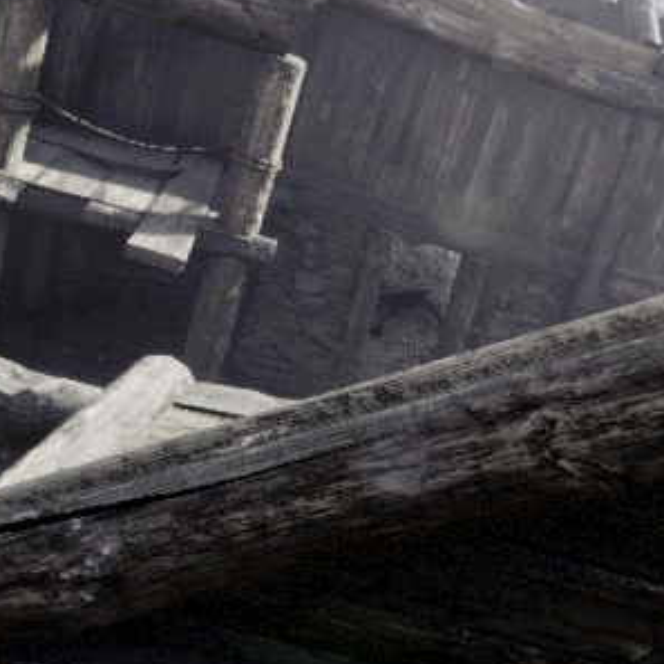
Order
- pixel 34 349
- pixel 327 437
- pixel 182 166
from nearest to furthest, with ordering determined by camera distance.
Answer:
pixel 327 437 < pixel 182 166 < pixel 34 349

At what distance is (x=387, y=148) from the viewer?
9.38 meters

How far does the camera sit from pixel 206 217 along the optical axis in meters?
7.67

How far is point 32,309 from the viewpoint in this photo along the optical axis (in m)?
9.95

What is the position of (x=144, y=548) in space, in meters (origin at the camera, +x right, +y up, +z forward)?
(-0.46, -0.54, 1.89)

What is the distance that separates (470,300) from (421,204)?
158 cm

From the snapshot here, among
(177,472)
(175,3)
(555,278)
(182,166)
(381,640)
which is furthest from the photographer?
(555,278)

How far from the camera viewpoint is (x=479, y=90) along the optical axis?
9123 mm

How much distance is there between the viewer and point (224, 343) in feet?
26.4

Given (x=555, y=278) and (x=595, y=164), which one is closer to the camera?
(x=595, y=164)

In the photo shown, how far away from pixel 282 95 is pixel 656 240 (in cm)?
602

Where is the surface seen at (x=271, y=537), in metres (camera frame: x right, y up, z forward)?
(-0.14, -0.50, 1.80)

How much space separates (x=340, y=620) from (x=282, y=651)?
0.71 ft

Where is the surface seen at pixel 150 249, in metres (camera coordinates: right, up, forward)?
(-1.57, 0.75, 6.72)

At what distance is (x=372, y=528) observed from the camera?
1732mm

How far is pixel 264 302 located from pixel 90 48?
373cm

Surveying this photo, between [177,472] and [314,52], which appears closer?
[177,472]

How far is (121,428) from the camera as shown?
3671 millimetres

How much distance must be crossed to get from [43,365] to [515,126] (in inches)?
259

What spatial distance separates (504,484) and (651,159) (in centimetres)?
926

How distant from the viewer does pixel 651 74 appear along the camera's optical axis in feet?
30.8

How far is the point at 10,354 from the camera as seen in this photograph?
896 centimetres

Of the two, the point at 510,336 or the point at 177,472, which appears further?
the point at 510,336
